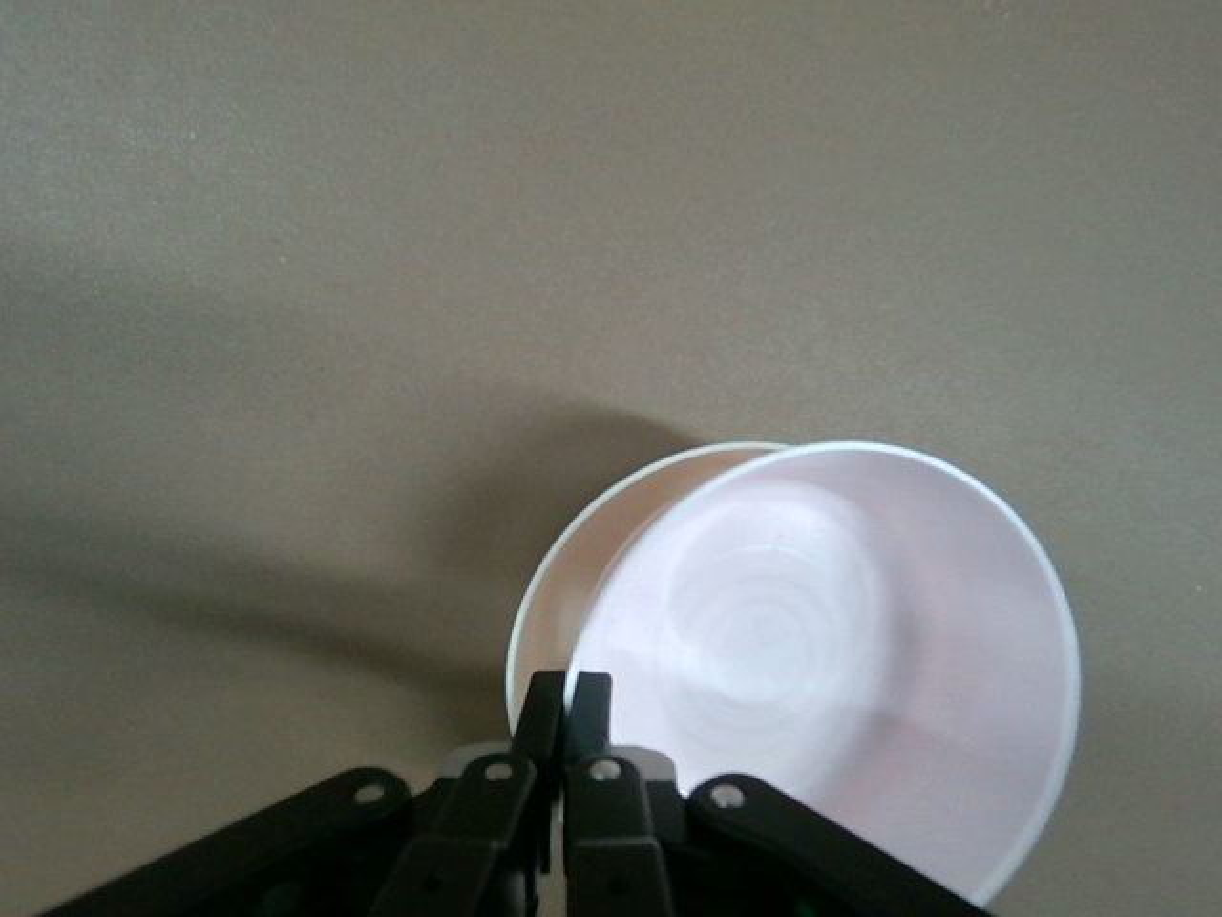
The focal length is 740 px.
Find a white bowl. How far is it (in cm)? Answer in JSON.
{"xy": [837, 625], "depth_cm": 20.1}
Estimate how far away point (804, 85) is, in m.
0.217
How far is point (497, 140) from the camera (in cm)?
20.2
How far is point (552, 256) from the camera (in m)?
0.209
